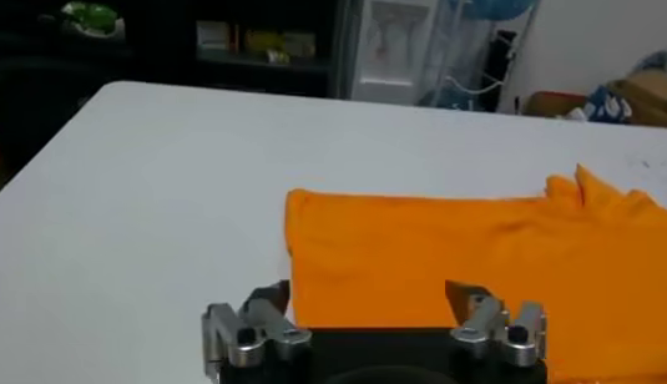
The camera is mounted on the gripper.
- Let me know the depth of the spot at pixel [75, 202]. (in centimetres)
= 41.4
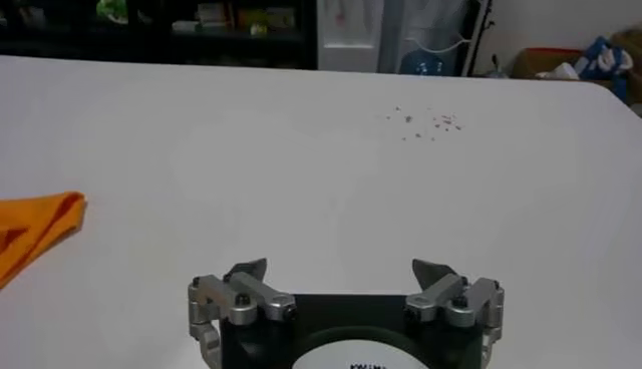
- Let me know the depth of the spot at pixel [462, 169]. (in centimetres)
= 39.3
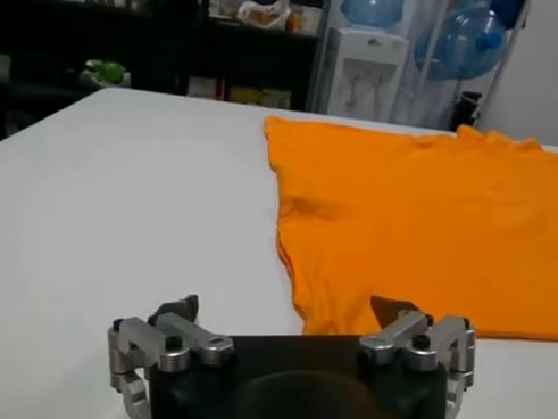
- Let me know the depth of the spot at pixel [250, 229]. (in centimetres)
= 32.5
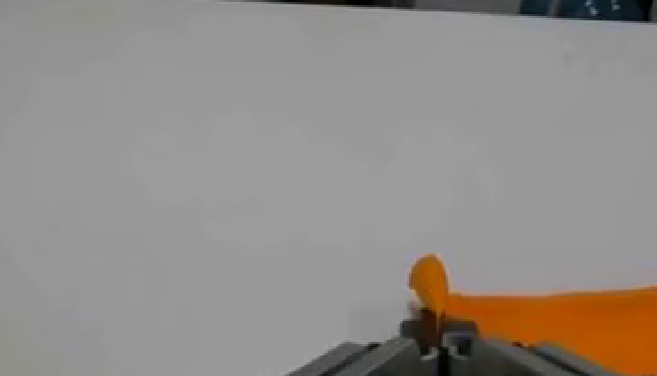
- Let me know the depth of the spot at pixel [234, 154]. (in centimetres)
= 30.9
